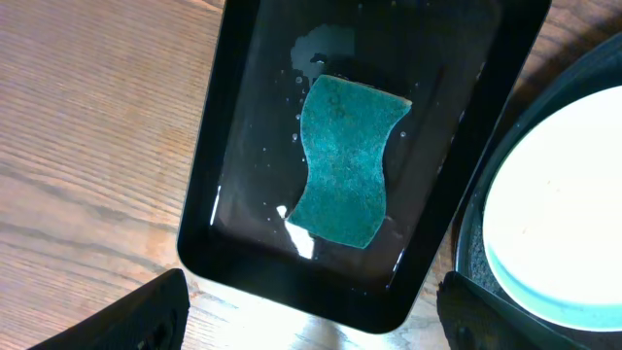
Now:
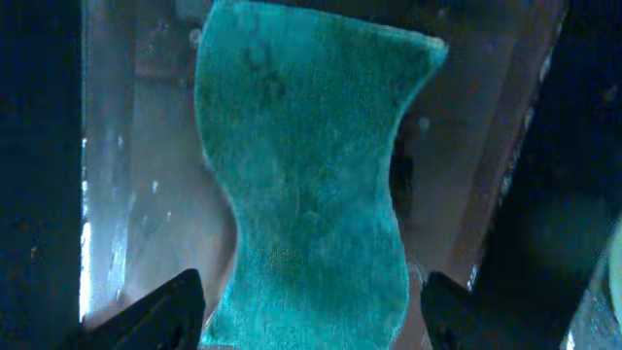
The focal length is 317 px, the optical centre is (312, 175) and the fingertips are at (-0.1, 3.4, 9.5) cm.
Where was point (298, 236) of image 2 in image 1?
[340, 177]
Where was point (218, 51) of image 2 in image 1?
[317, 95]
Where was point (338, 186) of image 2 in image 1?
[360, 158]
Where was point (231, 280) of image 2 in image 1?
[303, 196]
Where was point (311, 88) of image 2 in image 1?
[354, 115]
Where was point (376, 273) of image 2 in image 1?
[371, 200]
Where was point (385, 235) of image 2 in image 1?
[377, 184]
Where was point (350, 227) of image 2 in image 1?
[362, 177]
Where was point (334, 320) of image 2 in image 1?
[349, 219]
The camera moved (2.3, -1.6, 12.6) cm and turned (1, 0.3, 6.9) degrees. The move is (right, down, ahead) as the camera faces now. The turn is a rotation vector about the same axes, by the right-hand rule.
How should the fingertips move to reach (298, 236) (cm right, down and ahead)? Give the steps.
In image 1: (340, 177)
Lens distortion: small
With the camera's turn undone = (340, 177) rotated by (-1, -0.3, -6.9) degrees = (339, 179)
Disparity in y = 179 - 236 = -57 px
Pixels from centre = 179 - 175 = 4 px
Depth = (focal length * move down - pixels from centre * move ahead) / disparity = (317 * (-1.6) - 4 * 12.6) / (-57) = (-507.2 - 50.4) / (-57) = -557.6 / (-57) = 9.8 cm
Right of the camera = (x - centre x) * depth / focal length = (298 - 312) * 9.8 / 317 = -0.4 cm
Down from the camera = (y - centre y) * depth / focal length = (236 - 175) * 9.8 / 317 = 1.9 cm
Offset = (right, down, depth) - fingertips = (-0.4, 1.9, 9.8) - (-0.1, 3.4, 9.5) = (-0.3, -1.5, 0.3) cm
If I closed now, would that point be between the fingertips? maybe
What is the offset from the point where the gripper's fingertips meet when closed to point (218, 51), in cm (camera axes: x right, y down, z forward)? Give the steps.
In image 1: (317, 95)
Lens distortion: small
With the camera's turn undone = (317, 95) rotated by (-1, -0.3, -6.9) degrees = (306, 101)
Disparity in x = 306 - 218 = 88 px
Pixels from centre = 306 - 312 = -6 px
Depth = (focal length * move right - pixels from centre * move ahead) / disparity = (317 * 2.3 - (-6) * 12.6) / 88 = (729.1 - (-75.6)) / 88 = 804.7 / 88 = 9.1 cm
Right of the camera = (x - centre x) * depth / focal length = (218 - 312) * 9.1 / 317 = -2.7 cm
Down from the camera = (y - centre y) * depth / focal length = (51 - 175) * 9.1 / 317 = -3.6 cm
Offset = (right, down, depth) - fingertips = (-2.7, -3.6, 9.1) - (-0.1, 3.4, 9.5) = (-2.6, -7.0, -0.4) cm
If I closed now, would that point be between the fingertips? no
